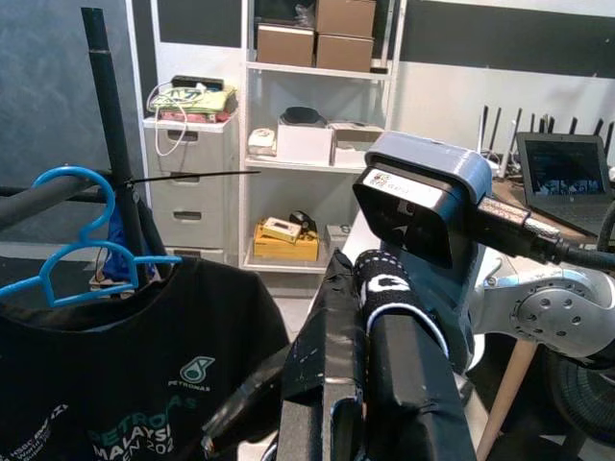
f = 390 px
Tell me how far into the scene the spot at [205, 93] sits, measured from the camera. Tell me briefly.
About 1225 mm from the camera.
What's the camera depth reading for the spot at [333, 16]? Tell me briefly.
That's 1183 mm.
What's the distance to the spot at [441, 376] from the camera position? Tell me briefly.
Approximately 63 mm.
Find the difference in distance from the camera, the spot at [556, 174] versus the spot at [92, 55]. Tell me briefly.
Roughly 570 mm farther from the camera.
How far back from the lens is the spot at [51, 409]? Tell me briefly.
It's about 341 mm away.
Find the depth of the spot at [373, 356]. Tell me briefly.
The spot at [373, 356] sits about 66 mm away.
I need the actual distance from the spot at [333, 16] to the spot at [51, 409], not the on-screen one. Tell me briefly.
roughly 1205 mm
